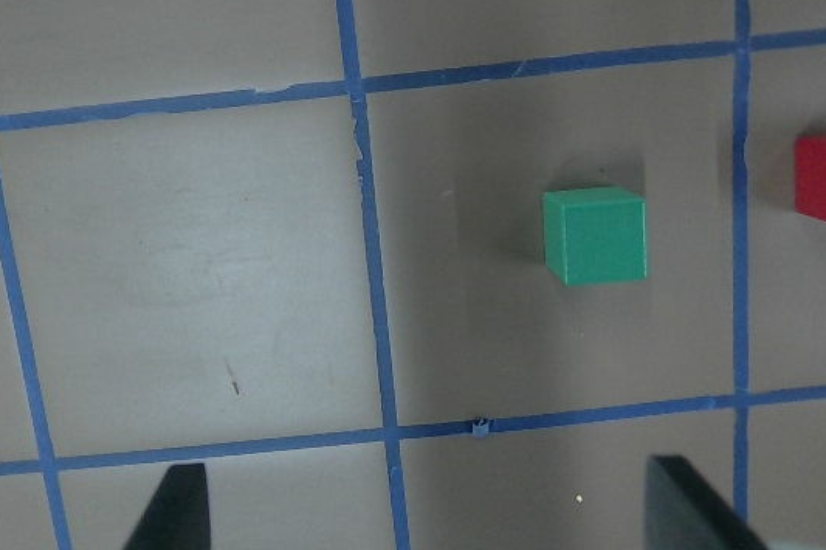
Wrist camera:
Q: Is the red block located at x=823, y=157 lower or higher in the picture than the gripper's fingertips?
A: higher
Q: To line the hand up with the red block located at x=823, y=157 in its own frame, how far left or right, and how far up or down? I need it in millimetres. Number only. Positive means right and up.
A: (+262, +63)
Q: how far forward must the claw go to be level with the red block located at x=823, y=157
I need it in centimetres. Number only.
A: 28.3
